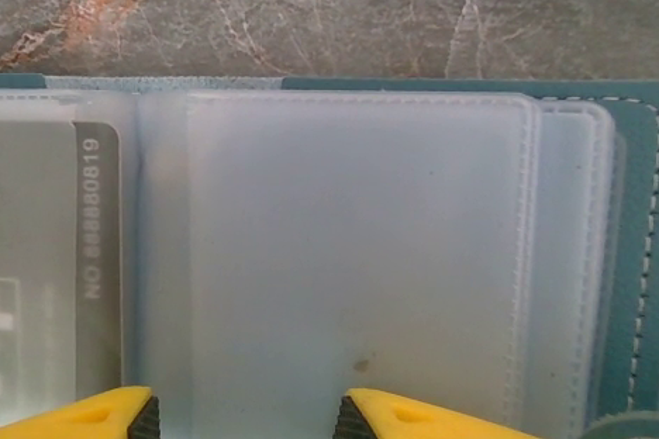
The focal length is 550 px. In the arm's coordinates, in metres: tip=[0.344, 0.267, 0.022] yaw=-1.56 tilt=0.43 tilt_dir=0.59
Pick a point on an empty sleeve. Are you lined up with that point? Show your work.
Empty sleeve: pixel (358, 265)
Going straight down, the gripper lands at: (252, 410)
Gap right in the image ≈ 0.017 m
Gap up in the image ≈ 0.027 m
Image right, in the arm's axes = (cos(yaw), sin(yaw)) = (cos(-1.56), sin(-1.56)) = (0.011, -1.000)
Image up, in the arm's axes = (-sin(yaw), cos(yaw)) = (1.000, 0.011)
Move = gap right × image right + gap up × image up = 0.017 × (0.011, -1.000) + 0.027 × (1.000, 0.011) = (0.027, -0.017) m
New position = tip + move = (0.344, 0.267) + (0.027, -0.017) = (0.371, 0.250) m
Length of the move = √(0.027² + (-0.017)²) = 0.032 m
Lined up (within 0.02 m)? 0.032 ≥ 0.02, so no
